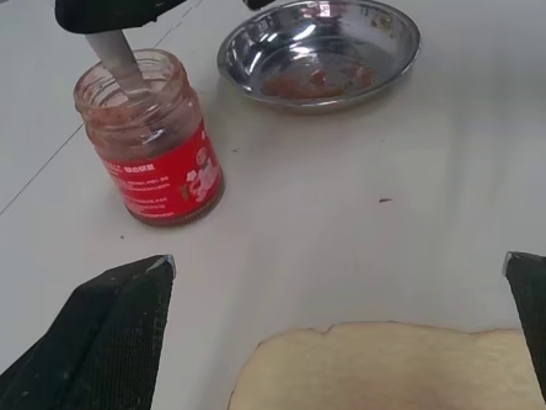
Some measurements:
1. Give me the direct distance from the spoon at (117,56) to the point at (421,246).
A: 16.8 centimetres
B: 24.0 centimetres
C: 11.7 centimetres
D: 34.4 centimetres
A
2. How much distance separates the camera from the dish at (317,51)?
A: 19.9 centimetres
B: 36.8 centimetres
B
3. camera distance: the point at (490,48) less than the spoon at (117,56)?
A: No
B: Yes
A
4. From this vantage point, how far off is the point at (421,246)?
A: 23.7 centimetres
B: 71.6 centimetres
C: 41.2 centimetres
A
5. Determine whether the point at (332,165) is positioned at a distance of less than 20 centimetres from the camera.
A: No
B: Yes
A
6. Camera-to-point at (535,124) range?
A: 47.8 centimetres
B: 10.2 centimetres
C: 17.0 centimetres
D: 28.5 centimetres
D
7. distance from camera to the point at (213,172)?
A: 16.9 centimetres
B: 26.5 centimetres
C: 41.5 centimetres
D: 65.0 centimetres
B
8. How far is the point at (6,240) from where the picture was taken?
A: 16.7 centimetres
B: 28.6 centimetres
B
